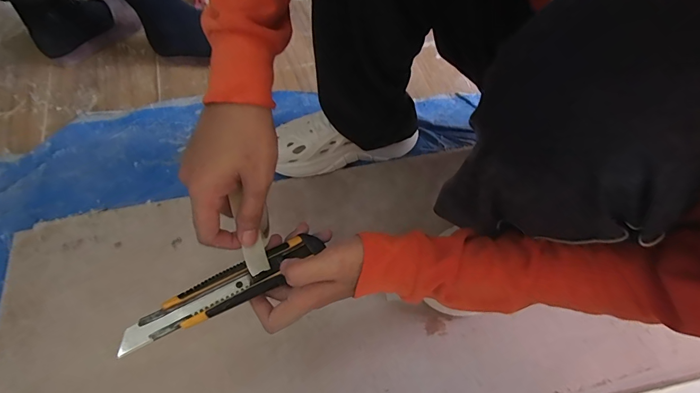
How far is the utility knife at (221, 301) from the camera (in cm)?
29.8
